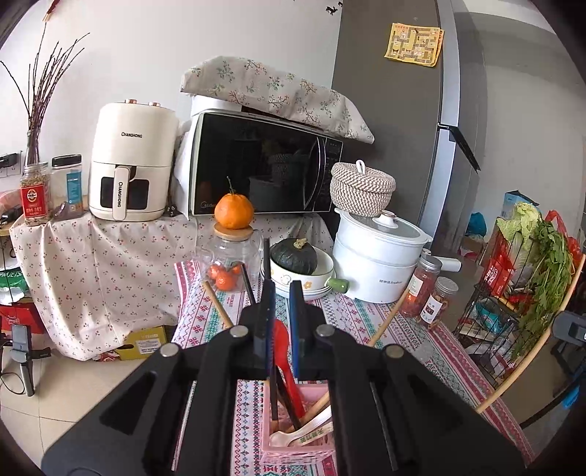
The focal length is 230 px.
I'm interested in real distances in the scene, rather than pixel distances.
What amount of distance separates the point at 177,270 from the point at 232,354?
532 millimetres

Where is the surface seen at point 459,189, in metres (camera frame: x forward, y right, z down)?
(0.655, 0.676, -0.157)

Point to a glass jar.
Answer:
(230, 256)

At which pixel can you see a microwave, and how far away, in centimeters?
[263, 164], 55.0 centimeters

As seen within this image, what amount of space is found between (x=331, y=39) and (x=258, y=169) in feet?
2.842

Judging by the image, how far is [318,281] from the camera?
0.434m

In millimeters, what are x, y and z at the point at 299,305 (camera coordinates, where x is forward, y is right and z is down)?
(92, 7, 32)

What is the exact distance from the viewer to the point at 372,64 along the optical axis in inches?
26.59

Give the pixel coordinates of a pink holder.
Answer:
(297, 442)

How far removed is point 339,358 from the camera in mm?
61

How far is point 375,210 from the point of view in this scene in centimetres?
50.1

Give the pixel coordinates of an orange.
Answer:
(233, 211)

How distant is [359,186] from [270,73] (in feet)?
1.104

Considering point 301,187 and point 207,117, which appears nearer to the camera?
point 207,117

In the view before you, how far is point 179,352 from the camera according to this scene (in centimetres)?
6.1

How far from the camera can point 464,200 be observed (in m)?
0.776

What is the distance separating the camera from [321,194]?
0.684m

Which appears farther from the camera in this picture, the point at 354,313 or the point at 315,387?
the point at 354,313

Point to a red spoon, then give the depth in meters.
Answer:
(283, 352), 0.172 meters

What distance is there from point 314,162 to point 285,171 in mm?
97

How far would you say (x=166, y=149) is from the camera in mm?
476

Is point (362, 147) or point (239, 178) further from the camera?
point (362, 147)

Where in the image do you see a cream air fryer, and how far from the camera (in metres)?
(130, 161), 0.404 metres
